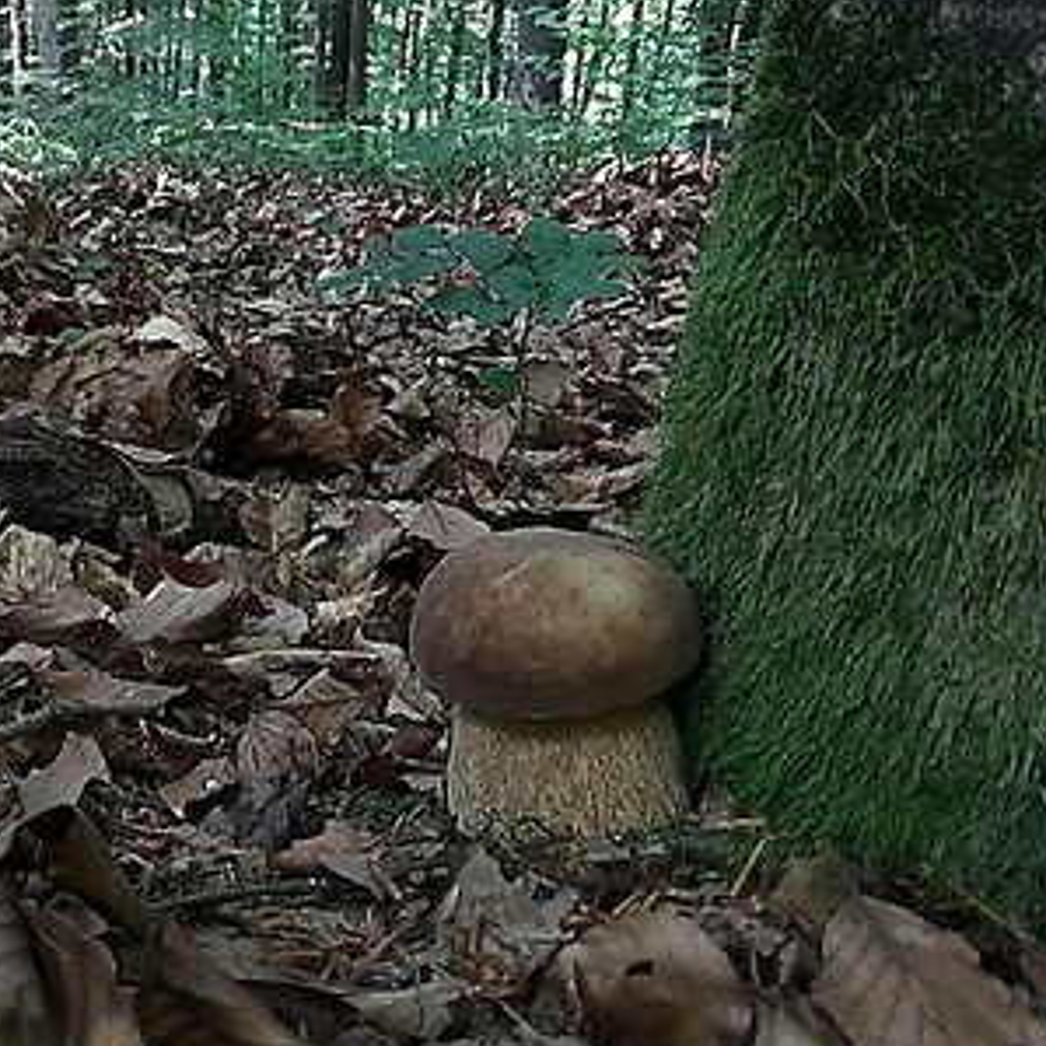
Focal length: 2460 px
Let me know the length of the white mushroom base @ (x=564, y=778). Use inches.
Roughly 2.7in.

Does a 6.1in opening suffice to grasp the mushroom @ (x=557, y=687) across its width?
Yes.

What is the maximum extent of the mushroom cap @ (x=554, y=624)? Use inches.
Roughly 3.2in.

